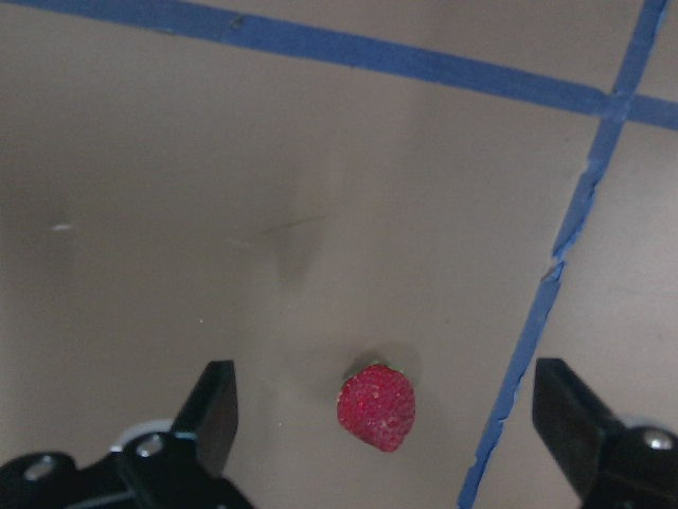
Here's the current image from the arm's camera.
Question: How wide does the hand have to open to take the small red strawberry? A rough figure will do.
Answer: ~3 centimeters

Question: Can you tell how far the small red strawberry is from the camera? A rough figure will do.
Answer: ~19 centimeters

